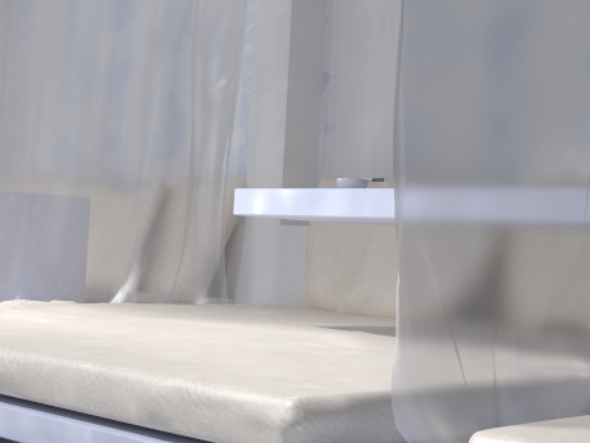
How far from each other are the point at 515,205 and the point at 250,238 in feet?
9.41

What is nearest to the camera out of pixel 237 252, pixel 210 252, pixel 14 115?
pixel 14 115

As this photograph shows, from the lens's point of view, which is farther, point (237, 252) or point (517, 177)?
point (237, 252)

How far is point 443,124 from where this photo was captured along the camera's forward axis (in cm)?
159

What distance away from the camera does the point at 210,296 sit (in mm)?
4237

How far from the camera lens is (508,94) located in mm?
1683

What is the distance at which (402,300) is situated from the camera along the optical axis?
1.46 m

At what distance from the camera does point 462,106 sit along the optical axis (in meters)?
1.62

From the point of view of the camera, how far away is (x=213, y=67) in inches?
168

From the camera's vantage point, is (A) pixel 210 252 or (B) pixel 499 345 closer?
(B) pixel 499 345

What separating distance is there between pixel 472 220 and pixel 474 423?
0.30 metres

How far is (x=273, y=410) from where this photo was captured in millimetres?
1591

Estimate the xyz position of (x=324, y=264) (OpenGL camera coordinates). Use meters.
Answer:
(0.10, -0.15, -4.05)

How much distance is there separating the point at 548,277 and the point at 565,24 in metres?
0.40

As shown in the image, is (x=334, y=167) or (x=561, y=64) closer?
(x=561, y=64)

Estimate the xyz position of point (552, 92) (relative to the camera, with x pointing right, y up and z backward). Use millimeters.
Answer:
(393, 197, -1732)

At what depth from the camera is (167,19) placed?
4051mm

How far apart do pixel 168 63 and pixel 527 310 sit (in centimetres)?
253

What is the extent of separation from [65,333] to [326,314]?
4.63 feet

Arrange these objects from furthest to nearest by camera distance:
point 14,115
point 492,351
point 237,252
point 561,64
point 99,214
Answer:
point 237,252 > point 99,214 > point 14,115 > point 561,64 > point 492,351

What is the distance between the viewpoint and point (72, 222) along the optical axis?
3.79 metres

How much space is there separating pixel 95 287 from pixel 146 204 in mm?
363

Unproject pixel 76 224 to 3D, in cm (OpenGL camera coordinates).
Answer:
(-73, -1, -380)
